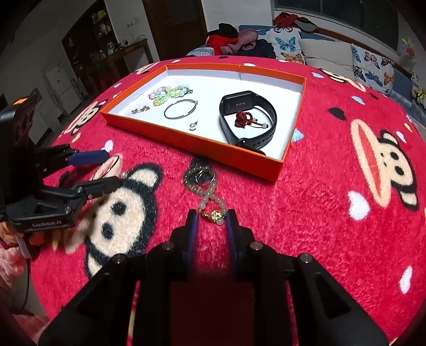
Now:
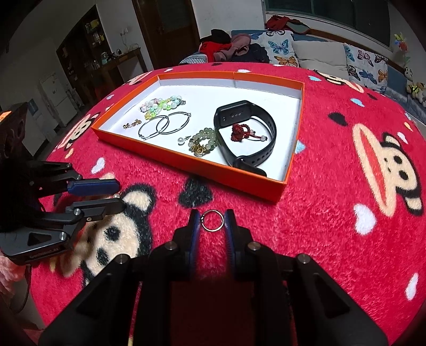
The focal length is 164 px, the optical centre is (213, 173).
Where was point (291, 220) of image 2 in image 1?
[288, 199]
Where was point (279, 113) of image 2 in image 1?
[280, 104]
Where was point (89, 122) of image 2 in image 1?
[96, 109]
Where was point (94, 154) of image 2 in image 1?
[102, 137]
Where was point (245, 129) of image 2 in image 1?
[248, 117]
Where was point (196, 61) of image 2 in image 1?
[202, 53]
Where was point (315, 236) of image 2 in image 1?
[310, 216]
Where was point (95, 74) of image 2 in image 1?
[100, 64]
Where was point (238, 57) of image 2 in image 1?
[244, 51]
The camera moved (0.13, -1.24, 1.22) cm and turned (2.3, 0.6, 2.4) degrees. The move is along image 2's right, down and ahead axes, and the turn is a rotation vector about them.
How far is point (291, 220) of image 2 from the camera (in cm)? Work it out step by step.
In image 1: (288, 199)
Lens distortion: too large to triangulate
Depth by eye ≈ 11.5 cm
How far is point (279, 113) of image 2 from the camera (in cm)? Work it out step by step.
In image 1: (280, 104)
Lens distortion: too large to triangulate
Depth by eye ≈ 19.0 cm
